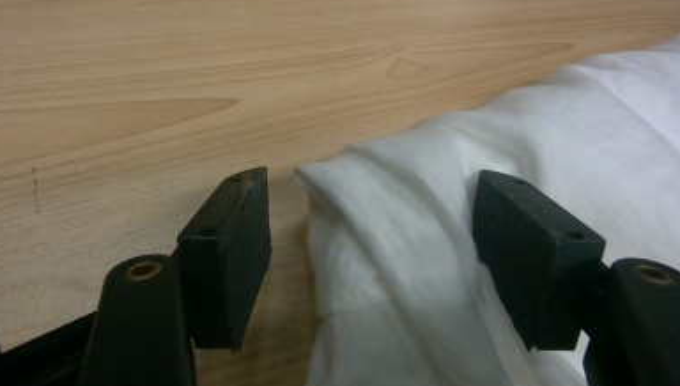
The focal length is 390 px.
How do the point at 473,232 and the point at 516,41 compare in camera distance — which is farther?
the point at 516,41

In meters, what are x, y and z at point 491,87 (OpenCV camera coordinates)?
(0.067, -0.047, 0.170)

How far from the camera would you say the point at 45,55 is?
0.129m

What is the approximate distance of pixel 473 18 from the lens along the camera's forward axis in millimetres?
192

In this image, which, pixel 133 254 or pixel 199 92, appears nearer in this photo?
pixel 133 254

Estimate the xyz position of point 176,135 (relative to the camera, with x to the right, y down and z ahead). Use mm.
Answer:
(-54, -19, 126)

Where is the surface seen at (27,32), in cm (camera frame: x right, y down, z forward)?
(-11.0, -5.7, 13.2)

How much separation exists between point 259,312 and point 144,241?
3.8 centimetres

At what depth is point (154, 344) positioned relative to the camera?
2.06 inches

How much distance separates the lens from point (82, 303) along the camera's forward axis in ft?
0.322

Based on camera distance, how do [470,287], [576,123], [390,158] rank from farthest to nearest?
[576,123]
[390,158]
[470,287]

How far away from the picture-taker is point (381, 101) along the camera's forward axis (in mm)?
152

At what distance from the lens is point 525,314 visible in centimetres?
7.9

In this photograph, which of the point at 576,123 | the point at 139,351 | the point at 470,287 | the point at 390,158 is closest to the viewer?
the point at 139,351

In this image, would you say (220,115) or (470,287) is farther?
(220,115)

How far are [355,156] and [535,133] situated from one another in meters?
0.071

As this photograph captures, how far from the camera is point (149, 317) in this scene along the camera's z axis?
0.186 ft

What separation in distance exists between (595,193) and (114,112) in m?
0.168

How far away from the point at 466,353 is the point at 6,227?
123mm

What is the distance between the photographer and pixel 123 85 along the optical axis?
131mm

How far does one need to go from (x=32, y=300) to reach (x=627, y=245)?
17.7cm

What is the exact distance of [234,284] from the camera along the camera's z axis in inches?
2.86

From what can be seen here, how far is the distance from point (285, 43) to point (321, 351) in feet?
0.392
